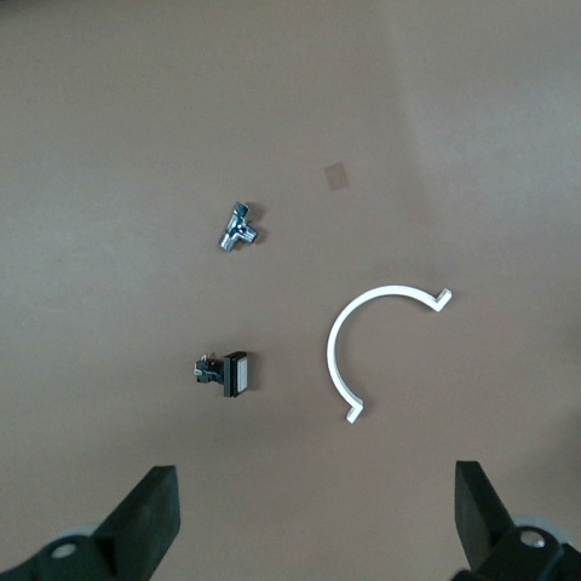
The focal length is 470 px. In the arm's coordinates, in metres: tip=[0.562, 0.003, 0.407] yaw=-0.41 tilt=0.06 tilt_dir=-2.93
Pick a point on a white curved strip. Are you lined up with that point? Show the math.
White curved strip: pixel (437, 303)
Spot straight below the gripper: (358, 305)
Error right in the image: about 0.093 m
Error up in the image: about 0.003 m
Image right, in the arm's axes = (cos(yaw), sin(yaw)) = (cos(-0.41), sin(-0.41)) = (0.917, -0.399)
Image up, in the arm's axes = (-sin(yaw), cos(yaw)) = (0.399, 0.917)
Move = error right * image right + error up * image up = 0.093 * (0.917, -0.399) + 0.003 * (0.399, 0.917) = (0.086, -0.034) m
New position = tip + move = (0.562, 0.003) + (0.086, -0.034) = (0.648, -0.031) m
Distance to move = sqrt(0.086^2 + (-0.034)^2) = 0.092 m
Lined up (within 0.02 m)? 0.092 >= 0.02, so no
